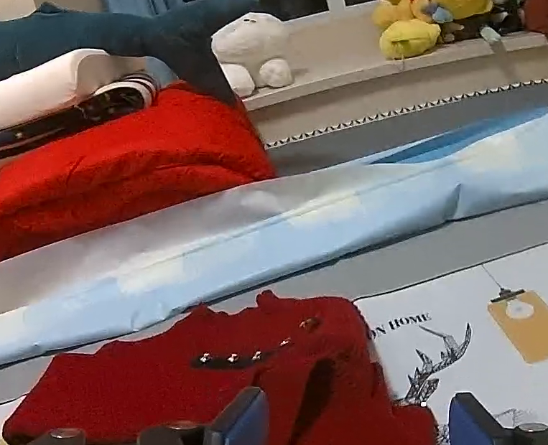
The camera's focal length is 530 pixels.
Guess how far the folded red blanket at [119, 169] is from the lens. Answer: 85.5 cm.
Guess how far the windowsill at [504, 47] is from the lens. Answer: 129.3 cm.
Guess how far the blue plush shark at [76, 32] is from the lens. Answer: 99.8 cm.
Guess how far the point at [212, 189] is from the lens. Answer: 89.0 cm.
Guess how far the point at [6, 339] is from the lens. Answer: 81.0 cm.
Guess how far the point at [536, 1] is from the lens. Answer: 127.1 cm.
